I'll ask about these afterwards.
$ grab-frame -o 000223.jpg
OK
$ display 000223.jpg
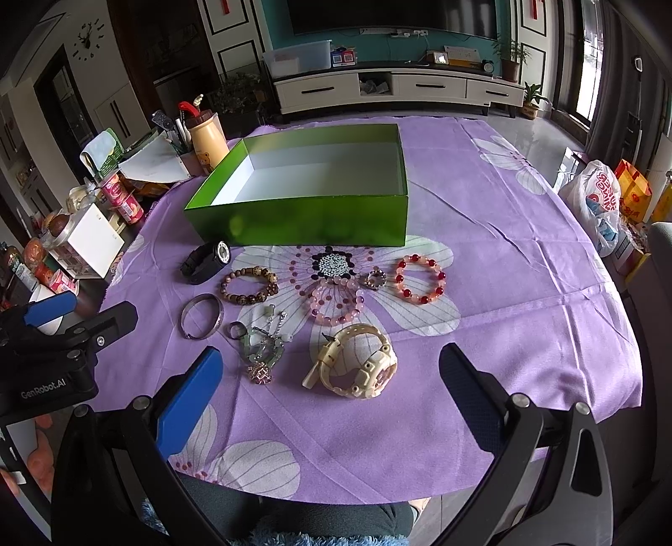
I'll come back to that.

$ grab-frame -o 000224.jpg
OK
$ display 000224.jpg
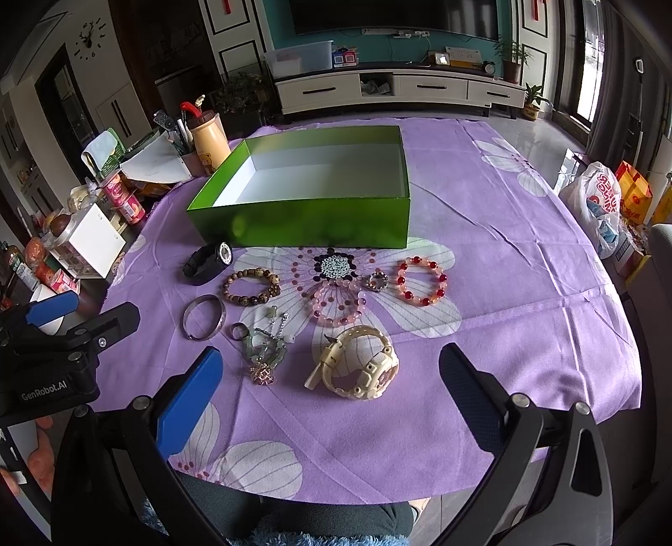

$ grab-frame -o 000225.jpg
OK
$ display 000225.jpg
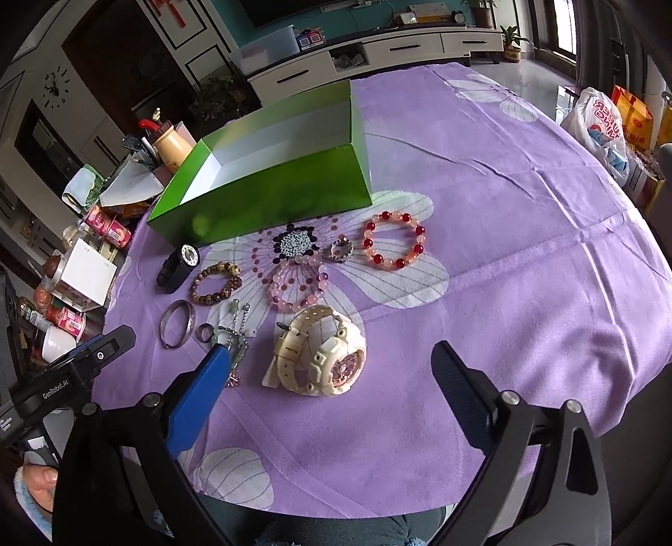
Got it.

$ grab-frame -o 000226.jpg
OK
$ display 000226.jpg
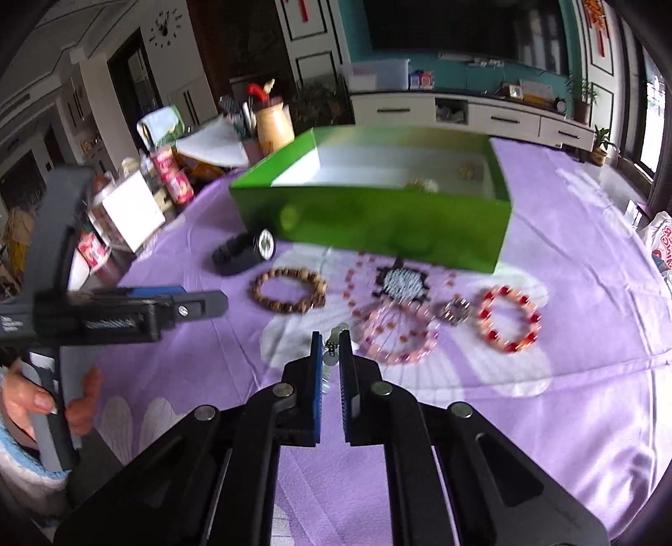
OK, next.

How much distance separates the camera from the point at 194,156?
approx. 38.5 cm
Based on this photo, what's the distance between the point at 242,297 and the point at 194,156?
approx. 32.2 cm
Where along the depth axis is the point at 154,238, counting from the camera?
approx. 37.0 cm
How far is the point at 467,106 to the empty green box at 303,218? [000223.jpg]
approx. 213.1 cm
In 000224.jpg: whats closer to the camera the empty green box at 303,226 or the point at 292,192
the empty green box at 303,226
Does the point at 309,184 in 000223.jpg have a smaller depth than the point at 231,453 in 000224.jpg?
no
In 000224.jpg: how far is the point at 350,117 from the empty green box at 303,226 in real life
approx. 173.6 cm
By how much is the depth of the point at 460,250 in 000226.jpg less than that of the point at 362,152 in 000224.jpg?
20.5 cm
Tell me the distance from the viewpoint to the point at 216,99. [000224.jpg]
approx. 152.1 cm
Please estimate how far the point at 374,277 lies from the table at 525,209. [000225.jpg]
approx. 15.9 cm
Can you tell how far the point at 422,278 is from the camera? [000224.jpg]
approx. 26.7 cm
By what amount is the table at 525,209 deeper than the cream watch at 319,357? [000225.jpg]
approx. 4.2 cm
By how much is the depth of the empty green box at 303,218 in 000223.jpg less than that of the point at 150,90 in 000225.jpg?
199.1 cm
